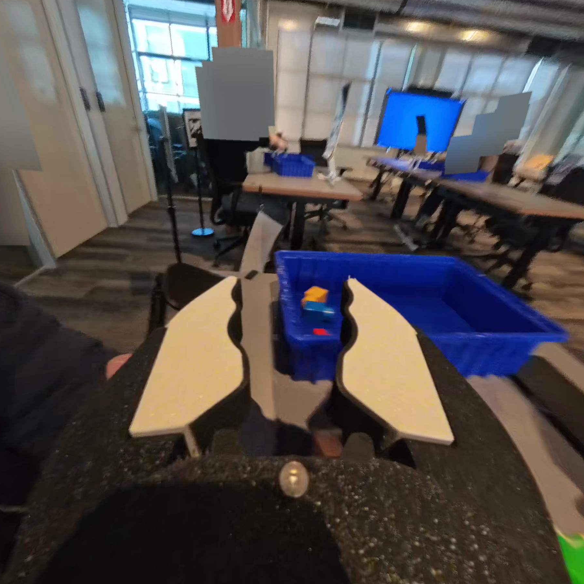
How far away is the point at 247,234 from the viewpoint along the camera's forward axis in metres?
2.418

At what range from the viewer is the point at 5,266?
6.277ft

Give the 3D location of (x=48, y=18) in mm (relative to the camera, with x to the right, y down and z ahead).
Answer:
(-1829, -2057, 1992)

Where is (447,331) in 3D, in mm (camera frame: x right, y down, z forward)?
(309, 77, 519)

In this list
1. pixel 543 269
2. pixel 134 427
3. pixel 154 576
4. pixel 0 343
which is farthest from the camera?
pixel 543 269

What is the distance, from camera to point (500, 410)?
38.0 centimetres

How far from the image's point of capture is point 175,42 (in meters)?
4.495

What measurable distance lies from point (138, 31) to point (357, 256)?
6.237m

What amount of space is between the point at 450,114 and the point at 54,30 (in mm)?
5719

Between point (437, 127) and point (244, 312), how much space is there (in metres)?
6.160

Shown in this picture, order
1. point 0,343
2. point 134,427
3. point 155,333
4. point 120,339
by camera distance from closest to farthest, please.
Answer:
point 134,427, point 155,333, point 0,343, point 120,339

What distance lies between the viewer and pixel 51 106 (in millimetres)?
2053

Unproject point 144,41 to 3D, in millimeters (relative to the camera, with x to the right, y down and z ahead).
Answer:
(-2472, -4194, 4430)

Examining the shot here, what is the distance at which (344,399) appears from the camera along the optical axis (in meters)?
0.071

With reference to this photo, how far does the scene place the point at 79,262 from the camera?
2.125 m

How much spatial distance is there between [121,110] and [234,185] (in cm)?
227.0

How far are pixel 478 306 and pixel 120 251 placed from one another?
2.691 m

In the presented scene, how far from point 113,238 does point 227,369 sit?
3125mm

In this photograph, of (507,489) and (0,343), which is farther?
(0,343)

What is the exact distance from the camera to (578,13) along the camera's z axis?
3.803 m

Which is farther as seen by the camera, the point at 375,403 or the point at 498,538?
the point at 375,403

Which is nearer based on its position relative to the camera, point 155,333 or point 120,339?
point 155,333

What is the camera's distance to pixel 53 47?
6.727ft
